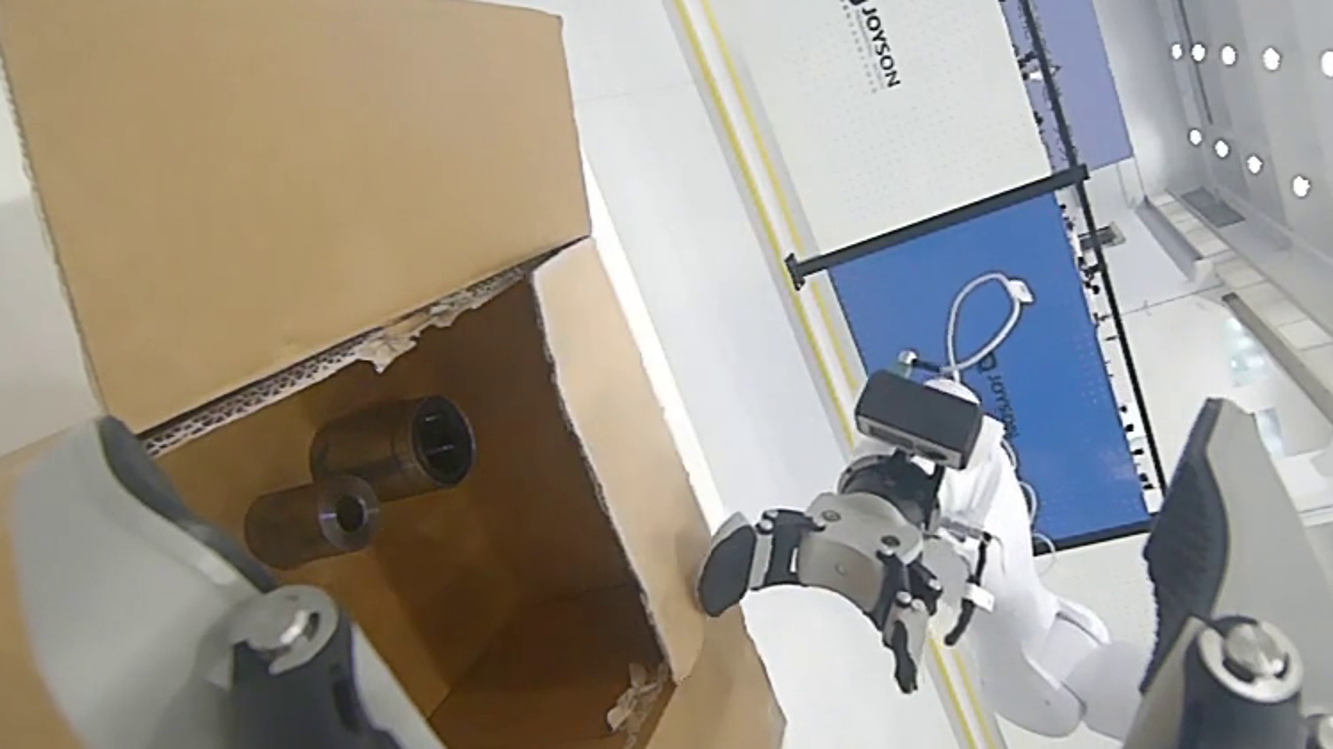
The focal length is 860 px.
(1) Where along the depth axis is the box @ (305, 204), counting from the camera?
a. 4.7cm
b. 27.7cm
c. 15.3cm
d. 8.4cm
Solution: b.
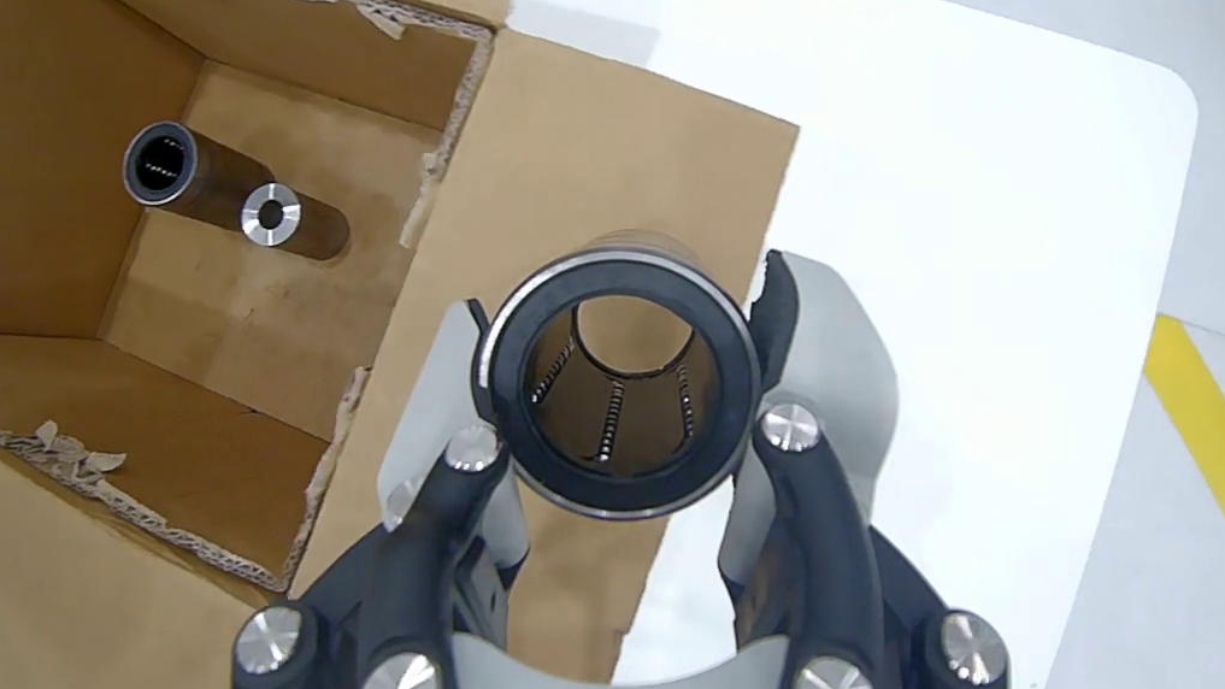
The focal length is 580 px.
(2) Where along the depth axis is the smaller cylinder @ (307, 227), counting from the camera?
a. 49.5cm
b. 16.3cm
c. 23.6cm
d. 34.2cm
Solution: d.
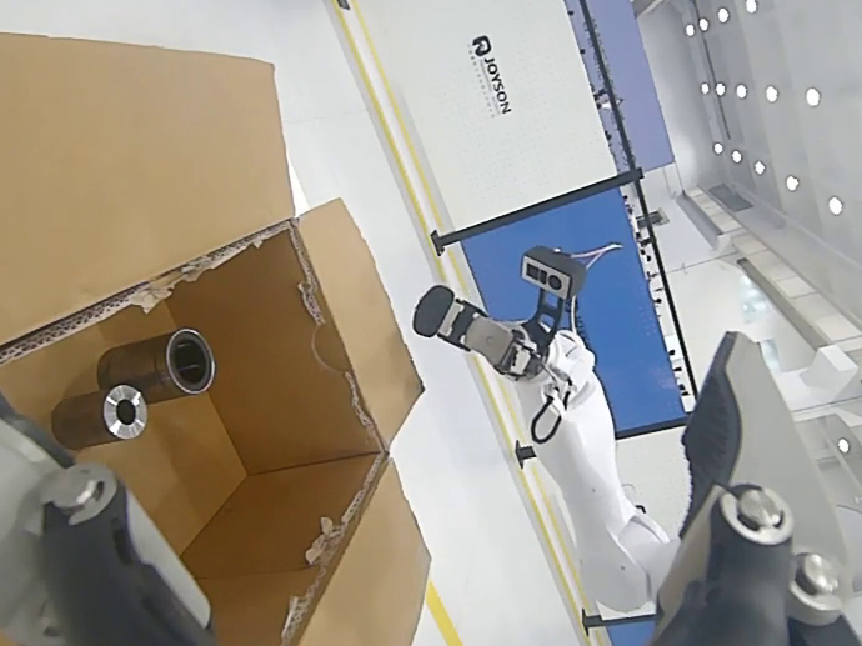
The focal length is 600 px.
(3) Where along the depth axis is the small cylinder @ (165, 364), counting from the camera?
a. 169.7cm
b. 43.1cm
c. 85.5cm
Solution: b.
